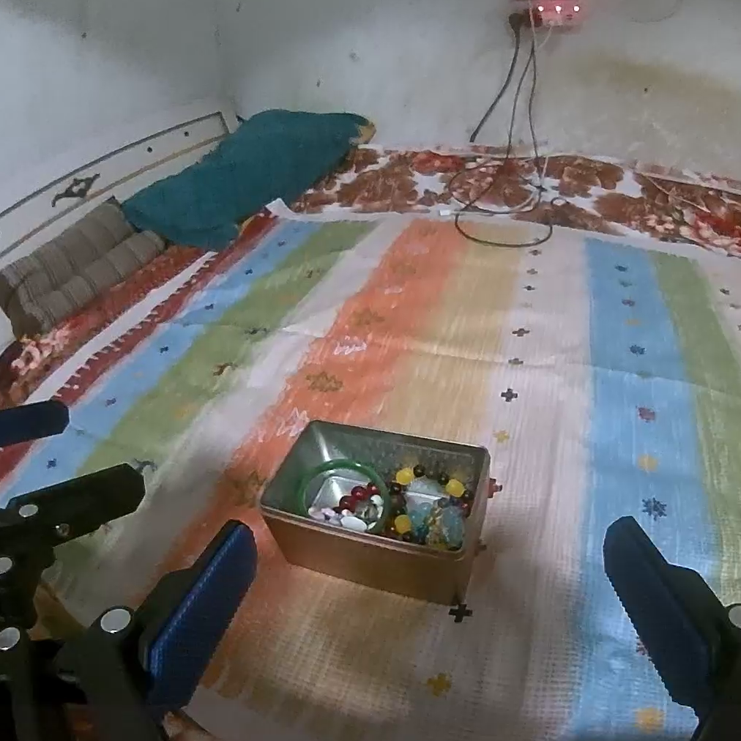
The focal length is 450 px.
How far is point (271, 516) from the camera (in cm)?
27.3
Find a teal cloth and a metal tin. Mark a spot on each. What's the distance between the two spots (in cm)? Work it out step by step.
Teal cloth: pixel (277, 152), depth ~ 89.6 cm
Metal tin: pixel (379, 561), depth ~ 26.9 cm
Gap across the image ~ 77.2 cm
Depth gap = 89.6 - 26.9 = 62.7 cm
Straight-line distance = sqrt(gap across the image**2 + depth gap**2) = sqrt(77.2**2 + 62.7**2) = 99.5 cm
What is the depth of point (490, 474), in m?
0.376
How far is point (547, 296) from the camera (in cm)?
58.6
